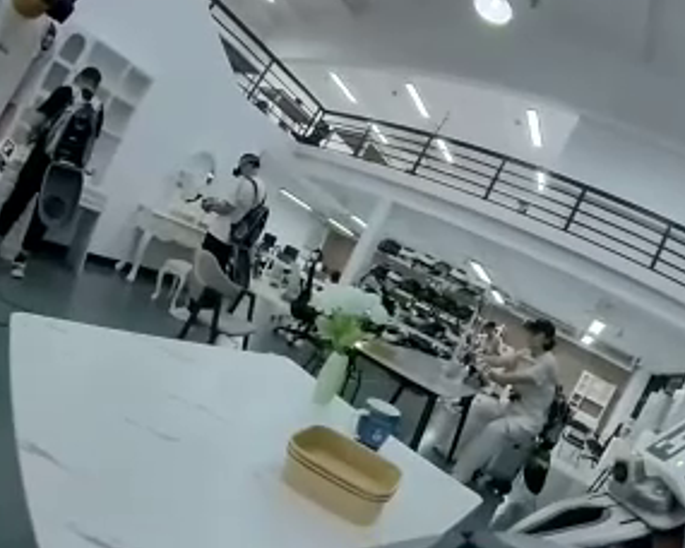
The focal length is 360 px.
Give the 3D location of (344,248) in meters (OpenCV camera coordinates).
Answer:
(0.030, -0.374, 5.602)

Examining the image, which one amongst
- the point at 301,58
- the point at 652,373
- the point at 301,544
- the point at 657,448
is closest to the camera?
the point at 657,448

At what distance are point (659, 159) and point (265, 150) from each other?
533.4 cm

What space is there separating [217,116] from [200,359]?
418.7 centimetres

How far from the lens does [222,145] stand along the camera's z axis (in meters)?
4.53

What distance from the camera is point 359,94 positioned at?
644.0 centimetres

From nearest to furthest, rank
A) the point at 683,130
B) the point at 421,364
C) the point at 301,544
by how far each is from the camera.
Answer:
the point at 301,544 < the point at 421,364 < the point at 683,130

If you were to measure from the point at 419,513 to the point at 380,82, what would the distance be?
665.8 cm

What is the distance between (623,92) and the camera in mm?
3760

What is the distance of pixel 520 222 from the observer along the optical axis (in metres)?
4.22

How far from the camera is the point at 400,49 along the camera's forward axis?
18.176ft

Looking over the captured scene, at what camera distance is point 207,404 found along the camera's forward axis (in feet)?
2.07

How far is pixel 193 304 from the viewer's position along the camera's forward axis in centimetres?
233.8

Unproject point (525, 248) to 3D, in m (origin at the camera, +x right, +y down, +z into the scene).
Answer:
(2.220, -0.393, 4.183)

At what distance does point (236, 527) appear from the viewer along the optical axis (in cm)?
36.3

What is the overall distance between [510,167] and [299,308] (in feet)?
11.51

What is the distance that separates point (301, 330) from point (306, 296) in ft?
1.32

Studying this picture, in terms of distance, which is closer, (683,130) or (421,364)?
(421,364)

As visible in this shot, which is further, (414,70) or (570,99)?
(414,70)

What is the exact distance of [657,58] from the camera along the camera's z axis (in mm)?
3252

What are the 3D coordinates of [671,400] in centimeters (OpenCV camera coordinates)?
(405.7, 144.9, 309.8)

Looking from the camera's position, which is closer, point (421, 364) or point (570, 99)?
point (421, 364)

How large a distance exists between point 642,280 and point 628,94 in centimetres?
257.6
